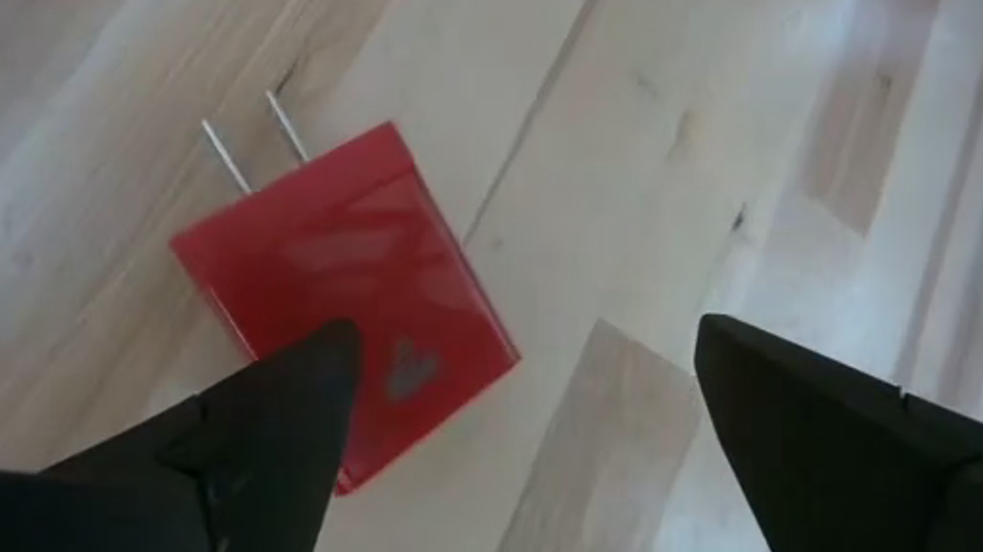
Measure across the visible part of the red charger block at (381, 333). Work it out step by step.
True size ≈ 5.5 cm
Edge pixels: (278, 181), (442, 422)
Apparent size = sqrt((442 - 278)^2 + (422 - 181)^2) = 292 px
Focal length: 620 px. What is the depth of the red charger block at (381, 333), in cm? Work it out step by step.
Distance = focal length * true size / apparent size = 620 * 5.5 / 292 = 11.7 cm
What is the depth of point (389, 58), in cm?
15.0
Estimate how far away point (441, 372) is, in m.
0.121
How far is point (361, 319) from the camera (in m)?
0.116
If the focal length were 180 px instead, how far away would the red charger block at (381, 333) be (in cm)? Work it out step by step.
Distance = focal length * true size / apparent size = 180 * 5.5 / 292 = 3.4 cm
